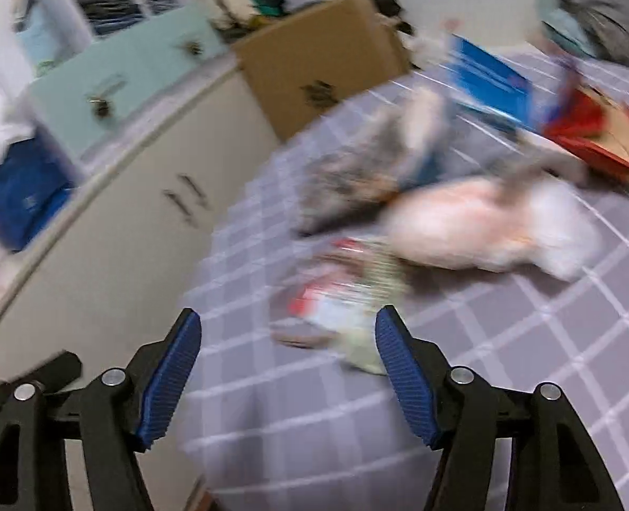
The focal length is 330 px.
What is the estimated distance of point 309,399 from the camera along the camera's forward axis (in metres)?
0.156

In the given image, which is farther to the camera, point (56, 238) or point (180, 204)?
point (180, 204)

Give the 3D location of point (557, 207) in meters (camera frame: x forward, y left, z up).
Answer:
(0.129, -0.122, 0.020)

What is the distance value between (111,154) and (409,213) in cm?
80.9

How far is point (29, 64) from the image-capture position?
2.138 ft

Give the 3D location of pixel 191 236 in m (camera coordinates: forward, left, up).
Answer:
(0.799, 0.317, 0.046)

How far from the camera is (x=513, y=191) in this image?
0.449ft

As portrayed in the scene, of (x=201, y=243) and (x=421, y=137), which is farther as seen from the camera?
(x=201, y=243)

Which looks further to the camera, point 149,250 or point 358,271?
point 149,250

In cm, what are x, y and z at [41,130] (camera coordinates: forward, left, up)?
(53.5, 65.3, 28.8)

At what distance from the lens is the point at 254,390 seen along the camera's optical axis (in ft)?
0.563

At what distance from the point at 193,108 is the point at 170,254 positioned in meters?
0.415

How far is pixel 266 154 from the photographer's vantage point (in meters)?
1.096

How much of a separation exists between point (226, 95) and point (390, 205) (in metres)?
0.893

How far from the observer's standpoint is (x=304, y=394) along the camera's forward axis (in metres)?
0.159

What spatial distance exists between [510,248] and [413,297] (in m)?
0.059

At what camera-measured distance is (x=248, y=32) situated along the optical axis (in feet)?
3.563

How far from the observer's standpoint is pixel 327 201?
23.2cm

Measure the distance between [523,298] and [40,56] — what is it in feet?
4.205

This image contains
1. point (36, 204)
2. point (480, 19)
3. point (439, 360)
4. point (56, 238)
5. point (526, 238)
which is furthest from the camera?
point (480, 19)

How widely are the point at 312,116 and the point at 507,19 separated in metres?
1.139

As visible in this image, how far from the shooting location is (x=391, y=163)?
0.677 ft

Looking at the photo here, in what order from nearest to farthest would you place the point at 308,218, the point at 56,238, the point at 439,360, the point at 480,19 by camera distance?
1. the point at 439,360
2. the point at 308,218
3. the point at 56,238
4. the point at 480,19
